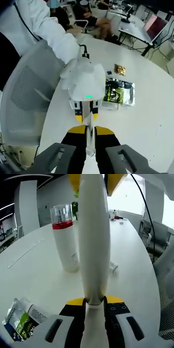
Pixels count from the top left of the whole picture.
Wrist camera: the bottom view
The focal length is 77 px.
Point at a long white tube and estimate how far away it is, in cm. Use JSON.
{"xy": [93, 239], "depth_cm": 5.4}
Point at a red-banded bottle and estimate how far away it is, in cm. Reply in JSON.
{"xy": [65, 239], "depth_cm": 14.1}
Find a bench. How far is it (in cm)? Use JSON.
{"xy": [29, 271], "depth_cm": 19.6}
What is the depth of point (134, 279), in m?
0.180
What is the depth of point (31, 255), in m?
0.271
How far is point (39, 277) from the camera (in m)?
0.183
